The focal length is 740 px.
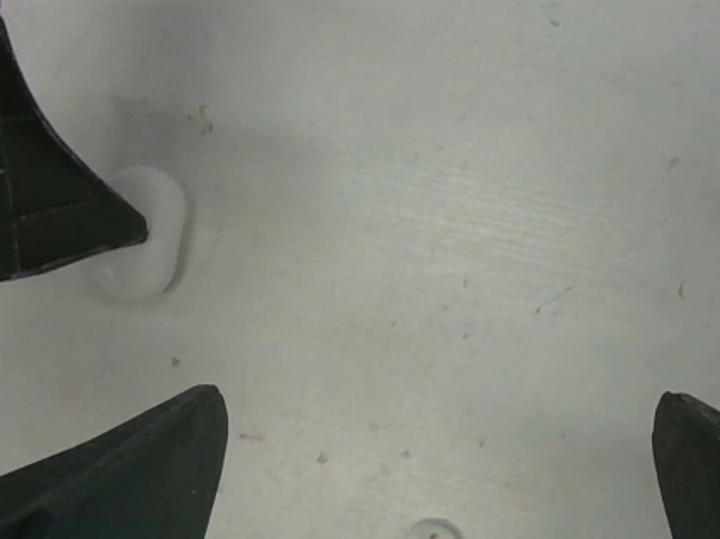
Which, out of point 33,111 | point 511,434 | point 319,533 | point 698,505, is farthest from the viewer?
point 319,533

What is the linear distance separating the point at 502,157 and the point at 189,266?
172 millimetres

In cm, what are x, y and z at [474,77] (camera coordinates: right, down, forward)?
(5.6, -9.2, 35.8)

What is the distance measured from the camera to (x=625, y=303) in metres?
0.33

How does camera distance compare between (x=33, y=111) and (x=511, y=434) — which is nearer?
(x=33, y=111)

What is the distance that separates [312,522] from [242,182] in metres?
0.18

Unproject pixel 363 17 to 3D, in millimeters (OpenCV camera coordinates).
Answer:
(3, -125, 377)

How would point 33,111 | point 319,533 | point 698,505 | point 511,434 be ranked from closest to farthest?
point 698,505 → point 33,111 → point 511,434 → point 319,533

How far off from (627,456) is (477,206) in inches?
5.41

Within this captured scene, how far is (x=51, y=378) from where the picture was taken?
16.66 inches

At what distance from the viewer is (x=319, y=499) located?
372 mm

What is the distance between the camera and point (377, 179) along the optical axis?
0.37 m

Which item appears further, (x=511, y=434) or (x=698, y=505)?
(x=511, y=434)

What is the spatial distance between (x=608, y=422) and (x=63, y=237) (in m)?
0.26

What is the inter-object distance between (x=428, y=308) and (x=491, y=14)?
0.474 ft

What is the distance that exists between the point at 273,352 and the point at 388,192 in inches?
3.95

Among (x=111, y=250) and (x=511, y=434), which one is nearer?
(x=511, y=434)

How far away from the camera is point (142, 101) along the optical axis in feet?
1.35

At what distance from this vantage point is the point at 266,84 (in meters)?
0.39

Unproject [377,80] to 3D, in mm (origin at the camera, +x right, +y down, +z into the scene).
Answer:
(10, -93, 373)

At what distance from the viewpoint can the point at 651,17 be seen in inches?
13.11

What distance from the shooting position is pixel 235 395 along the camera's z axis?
0.39 m

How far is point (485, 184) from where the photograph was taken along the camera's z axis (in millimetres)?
353
